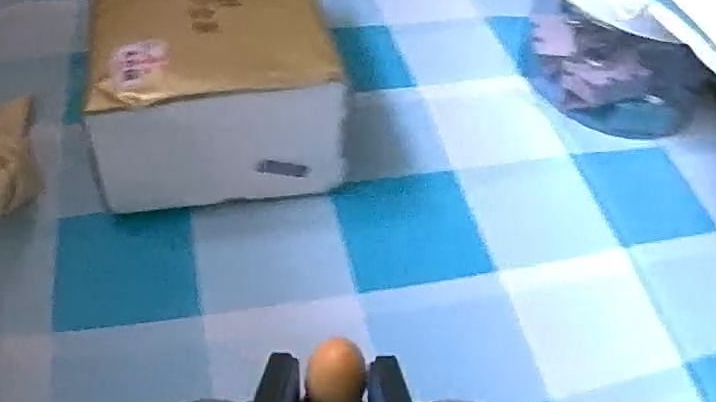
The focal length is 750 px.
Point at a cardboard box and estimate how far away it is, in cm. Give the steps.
Pixel: (213, 95)
Opposite edges: (87, 77), (336, 50)
Span in pixels = sqrt((336 - 87)**2 + (77 - 50)**2) = 250 px
True span ~ 9.1 cm
Distance from the camera = focal length * true span / span in pixels = 750 * 9.1 / 250 = 27.3 cm
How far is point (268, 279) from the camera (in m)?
0.27
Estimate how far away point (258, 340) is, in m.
0.25
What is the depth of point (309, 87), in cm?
26.2
